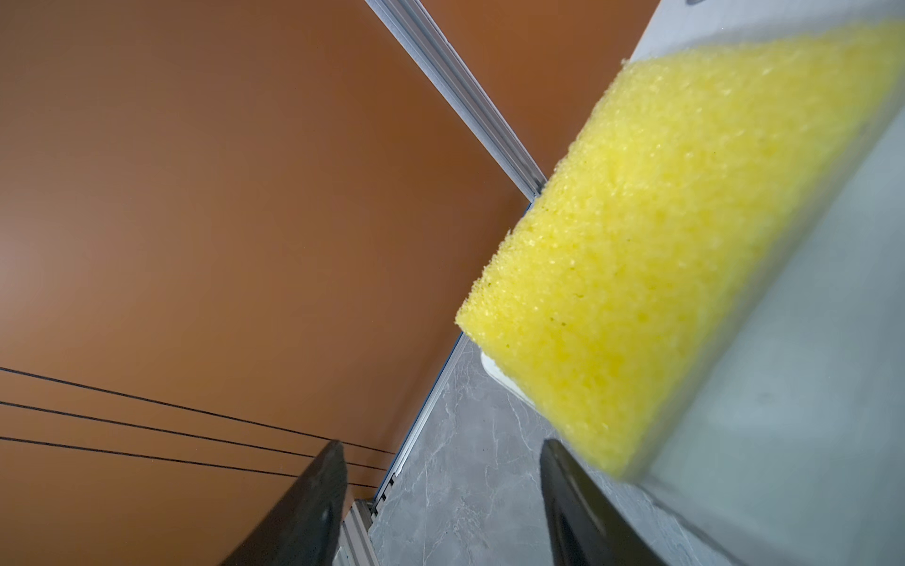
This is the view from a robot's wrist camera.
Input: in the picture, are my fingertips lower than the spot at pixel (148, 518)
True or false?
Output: False.
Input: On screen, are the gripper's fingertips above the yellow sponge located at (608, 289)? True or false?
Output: False.
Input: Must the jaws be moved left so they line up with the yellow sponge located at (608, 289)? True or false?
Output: false
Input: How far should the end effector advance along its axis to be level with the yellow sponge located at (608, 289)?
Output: That'd be 1.5cm.
